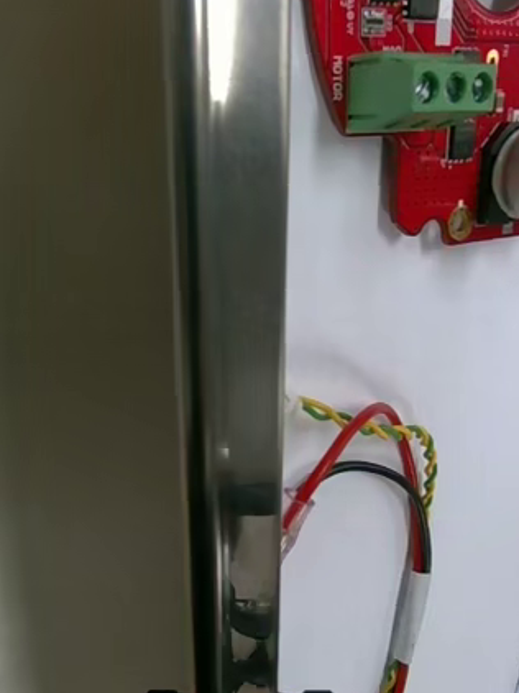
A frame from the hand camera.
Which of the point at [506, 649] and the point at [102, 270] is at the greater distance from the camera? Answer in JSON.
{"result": "point at [506, 649]"}
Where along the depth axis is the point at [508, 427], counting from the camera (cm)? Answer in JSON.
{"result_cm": 21.7}
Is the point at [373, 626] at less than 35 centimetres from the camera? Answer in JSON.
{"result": true}
